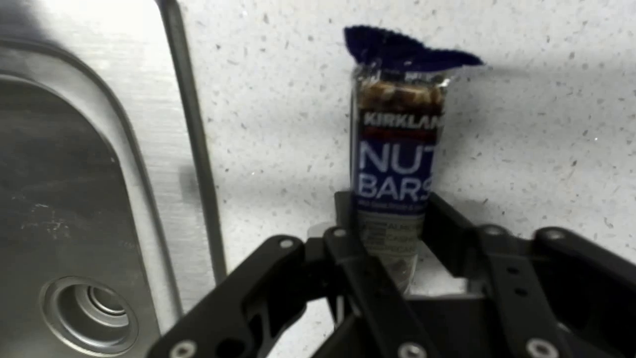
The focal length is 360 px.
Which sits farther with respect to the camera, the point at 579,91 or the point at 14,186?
the point at 14,186

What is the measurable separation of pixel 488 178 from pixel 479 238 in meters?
0.057

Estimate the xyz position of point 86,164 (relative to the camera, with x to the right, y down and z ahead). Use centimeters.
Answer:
(-21.0, -1.4, 33.3)

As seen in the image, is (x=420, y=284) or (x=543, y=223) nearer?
(x=543, y=223)

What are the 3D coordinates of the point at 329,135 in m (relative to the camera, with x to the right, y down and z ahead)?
(0.005, -0.020, 0.165)

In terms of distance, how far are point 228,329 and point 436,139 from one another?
3.56 inches

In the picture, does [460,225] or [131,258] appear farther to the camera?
[131,258]

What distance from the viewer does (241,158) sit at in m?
0.175

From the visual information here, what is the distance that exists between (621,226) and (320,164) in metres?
0.143

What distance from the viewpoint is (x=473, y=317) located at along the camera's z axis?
89 mm

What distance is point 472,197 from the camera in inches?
6.70

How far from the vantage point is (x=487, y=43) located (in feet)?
0.470

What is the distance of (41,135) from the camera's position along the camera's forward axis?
1.066ft

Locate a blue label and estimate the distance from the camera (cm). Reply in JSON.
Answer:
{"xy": [395, 165], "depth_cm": 13.4}

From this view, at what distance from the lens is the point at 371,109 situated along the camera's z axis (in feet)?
0.413

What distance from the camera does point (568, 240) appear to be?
4.59 inches

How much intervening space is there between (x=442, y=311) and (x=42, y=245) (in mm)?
431

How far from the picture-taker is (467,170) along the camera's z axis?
165mm
